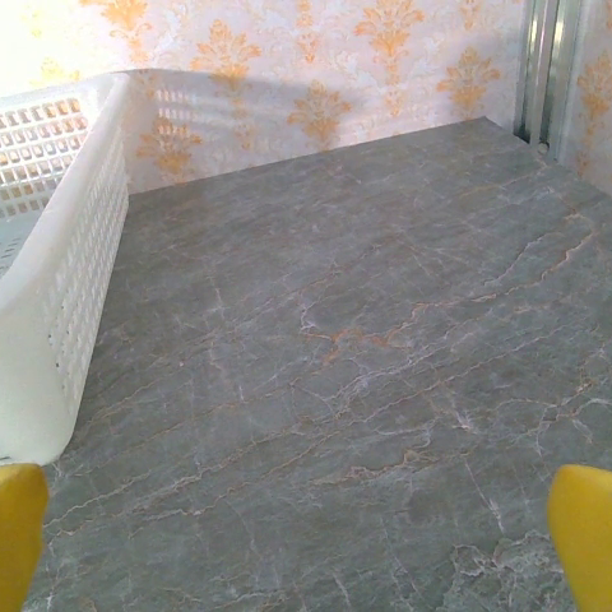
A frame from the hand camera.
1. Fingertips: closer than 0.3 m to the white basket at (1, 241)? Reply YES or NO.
NO
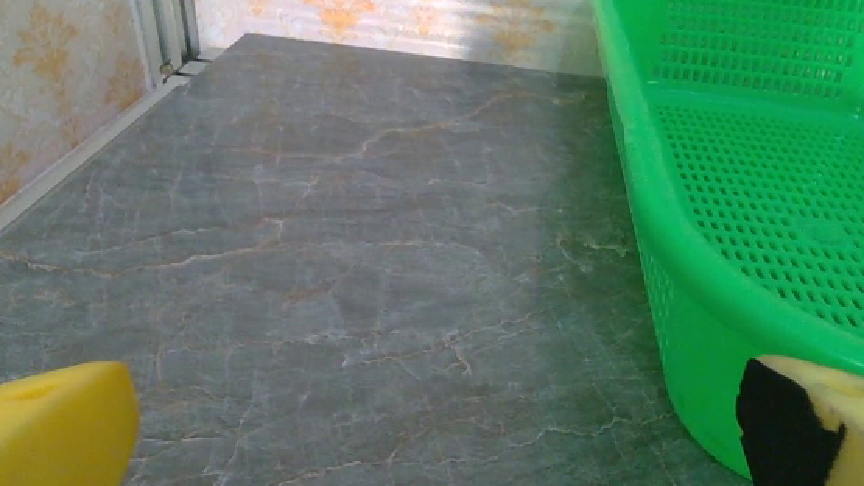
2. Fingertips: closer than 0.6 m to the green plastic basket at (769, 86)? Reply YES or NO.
YES
